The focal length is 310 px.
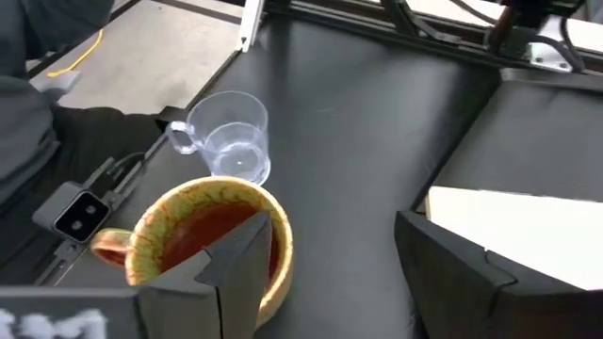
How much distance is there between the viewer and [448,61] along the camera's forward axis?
470 millimetres

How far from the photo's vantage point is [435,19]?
0.51 metres

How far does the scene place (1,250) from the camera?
0.53 meters

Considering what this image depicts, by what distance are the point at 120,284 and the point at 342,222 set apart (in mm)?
226

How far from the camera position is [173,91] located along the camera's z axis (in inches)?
67.56

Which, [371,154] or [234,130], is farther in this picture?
[371,154]

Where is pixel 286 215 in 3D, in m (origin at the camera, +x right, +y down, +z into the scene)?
(-0.018, 0.046, 0.331)

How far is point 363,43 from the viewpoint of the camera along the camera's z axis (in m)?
0.49

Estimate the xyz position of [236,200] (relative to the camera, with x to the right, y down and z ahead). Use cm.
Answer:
(-5.0, 2.1, 22.7)

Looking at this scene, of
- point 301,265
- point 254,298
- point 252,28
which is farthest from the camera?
point 252,28

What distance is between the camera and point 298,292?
11.30 inches

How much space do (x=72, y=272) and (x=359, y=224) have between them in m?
0.29

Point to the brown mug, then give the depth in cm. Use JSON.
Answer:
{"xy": [193, 231], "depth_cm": 23.0}

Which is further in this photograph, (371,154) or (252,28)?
(252,28)

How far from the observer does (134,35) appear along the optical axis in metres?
2.03

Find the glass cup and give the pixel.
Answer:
[231, 137]

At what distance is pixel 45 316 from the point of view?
0.118 ft

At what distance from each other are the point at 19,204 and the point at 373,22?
73.5 cm

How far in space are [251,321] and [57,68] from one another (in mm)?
2390
